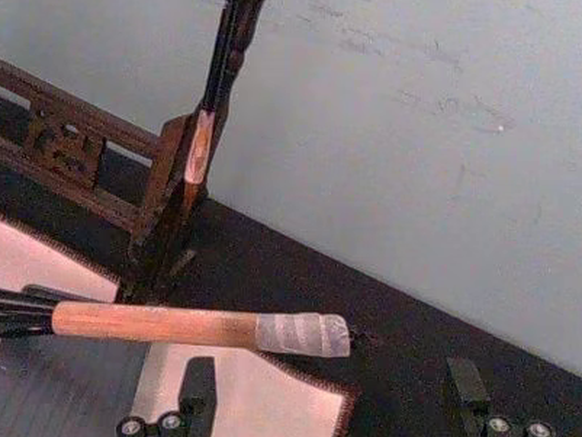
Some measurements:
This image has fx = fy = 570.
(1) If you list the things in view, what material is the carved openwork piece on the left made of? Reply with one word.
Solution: Wood
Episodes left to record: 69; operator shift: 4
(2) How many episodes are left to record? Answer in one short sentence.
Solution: There are 69 episodes left to record.
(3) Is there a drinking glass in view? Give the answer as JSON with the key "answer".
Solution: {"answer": "no"}
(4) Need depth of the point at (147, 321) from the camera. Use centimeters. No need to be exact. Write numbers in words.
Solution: twenty-two centimetres
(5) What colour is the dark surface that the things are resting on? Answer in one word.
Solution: Black
